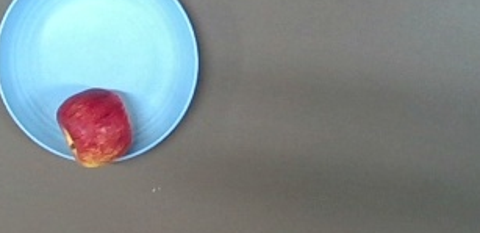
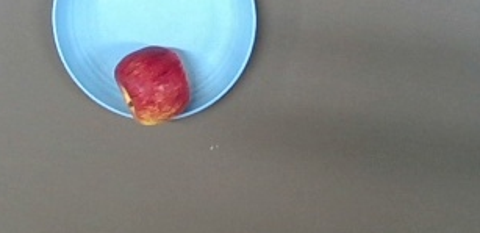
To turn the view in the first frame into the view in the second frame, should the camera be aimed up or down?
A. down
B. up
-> A
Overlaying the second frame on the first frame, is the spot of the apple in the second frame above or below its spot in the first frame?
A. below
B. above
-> B
